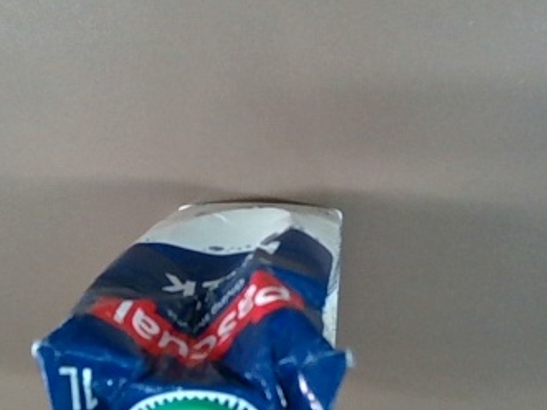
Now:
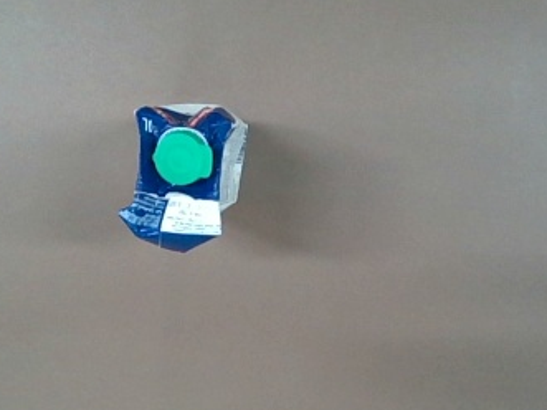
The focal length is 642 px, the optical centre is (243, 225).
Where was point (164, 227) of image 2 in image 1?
out of view
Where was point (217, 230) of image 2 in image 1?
out of view
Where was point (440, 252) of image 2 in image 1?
out of view
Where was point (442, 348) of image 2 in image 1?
out of view
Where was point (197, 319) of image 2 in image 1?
out of view
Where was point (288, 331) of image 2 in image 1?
out of view
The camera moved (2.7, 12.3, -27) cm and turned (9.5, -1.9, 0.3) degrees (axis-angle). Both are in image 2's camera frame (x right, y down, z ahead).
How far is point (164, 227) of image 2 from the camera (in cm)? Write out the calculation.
Match in image 1: out of view, so can't triangulate
Estimated depth ~ 38.2 cm
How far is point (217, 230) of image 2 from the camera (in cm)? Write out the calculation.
Match in image 1: out of view, so can't triangulate
Estimated depth ~ 38.1 cm
